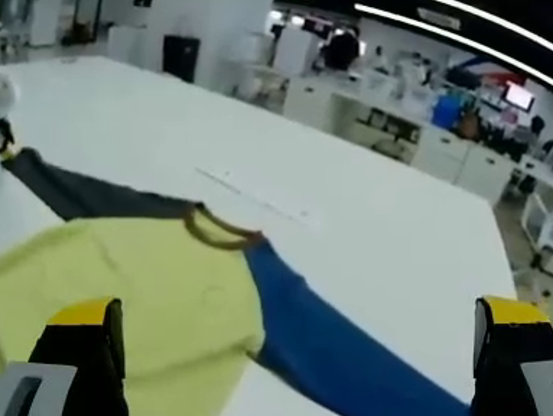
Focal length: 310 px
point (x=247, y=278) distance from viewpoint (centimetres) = 41.9
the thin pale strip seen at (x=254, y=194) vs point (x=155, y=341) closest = point (x=155, y=341)
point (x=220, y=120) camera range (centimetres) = 97.4
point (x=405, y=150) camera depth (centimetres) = 393.5
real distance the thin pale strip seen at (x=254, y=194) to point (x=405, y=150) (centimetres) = 385.0
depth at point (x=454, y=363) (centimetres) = 33.6
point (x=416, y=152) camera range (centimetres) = 214.7
